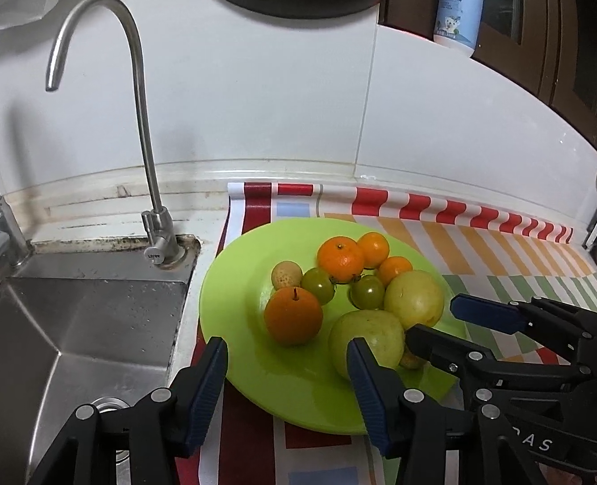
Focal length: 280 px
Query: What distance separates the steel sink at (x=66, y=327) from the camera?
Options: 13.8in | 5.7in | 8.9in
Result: 8.9in
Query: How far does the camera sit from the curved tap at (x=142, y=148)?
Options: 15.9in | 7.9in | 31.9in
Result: 7.9in
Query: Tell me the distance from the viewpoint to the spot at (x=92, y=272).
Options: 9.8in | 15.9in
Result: 9.8in
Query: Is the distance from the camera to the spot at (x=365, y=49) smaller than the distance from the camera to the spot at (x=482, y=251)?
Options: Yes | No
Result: Yes
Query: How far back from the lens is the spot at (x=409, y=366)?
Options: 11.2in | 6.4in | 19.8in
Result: 6.4in
